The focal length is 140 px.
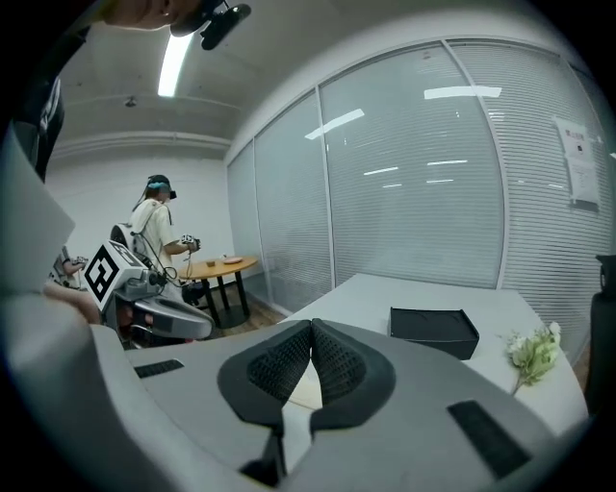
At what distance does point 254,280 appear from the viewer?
2.386 meters

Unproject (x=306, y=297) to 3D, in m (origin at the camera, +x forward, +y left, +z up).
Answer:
(1.536, 0.054, -0.539)

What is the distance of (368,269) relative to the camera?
39.77 inches

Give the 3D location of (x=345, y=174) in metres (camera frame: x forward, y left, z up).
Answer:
(1.010, -0.249, 0.547)

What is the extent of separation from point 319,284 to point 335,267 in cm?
28.5

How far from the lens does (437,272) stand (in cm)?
70.2

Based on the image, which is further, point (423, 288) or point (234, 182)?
point (234, 182)

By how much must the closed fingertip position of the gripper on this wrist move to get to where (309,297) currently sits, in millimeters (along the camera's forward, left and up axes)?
(1396, 15, -474)

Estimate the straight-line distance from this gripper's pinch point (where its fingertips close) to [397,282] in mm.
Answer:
890

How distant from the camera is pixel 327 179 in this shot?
1110 millimetres

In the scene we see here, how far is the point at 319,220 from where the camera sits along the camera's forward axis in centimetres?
124.7

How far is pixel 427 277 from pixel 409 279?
11.5 cm

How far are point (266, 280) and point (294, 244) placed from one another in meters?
0.907

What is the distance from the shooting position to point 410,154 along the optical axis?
0.693 metres

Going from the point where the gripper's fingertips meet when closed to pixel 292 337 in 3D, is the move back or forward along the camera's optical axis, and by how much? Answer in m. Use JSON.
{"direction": "back", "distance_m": 0.019}

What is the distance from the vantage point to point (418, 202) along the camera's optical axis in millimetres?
727

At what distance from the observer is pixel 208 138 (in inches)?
78.40

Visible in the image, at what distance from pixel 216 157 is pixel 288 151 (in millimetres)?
2410

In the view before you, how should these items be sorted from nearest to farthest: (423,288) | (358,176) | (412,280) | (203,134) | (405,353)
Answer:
(405,353) → (423,288) → (412,280) → (358,176) → (203,134)

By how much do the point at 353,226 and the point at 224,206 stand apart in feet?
9.298

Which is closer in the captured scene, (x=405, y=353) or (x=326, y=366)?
(x=405, y=353)

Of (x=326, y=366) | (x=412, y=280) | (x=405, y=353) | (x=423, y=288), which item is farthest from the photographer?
(x=412, y=280)

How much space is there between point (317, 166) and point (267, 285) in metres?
1.740

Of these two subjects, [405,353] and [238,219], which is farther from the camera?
[238,219]

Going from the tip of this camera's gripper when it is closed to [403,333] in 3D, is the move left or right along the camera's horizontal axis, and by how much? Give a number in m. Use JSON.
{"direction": "right", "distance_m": 0.255}

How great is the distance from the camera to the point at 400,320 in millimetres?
378

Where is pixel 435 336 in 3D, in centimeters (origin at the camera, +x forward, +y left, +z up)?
(27.9, -32.5, -23.5)
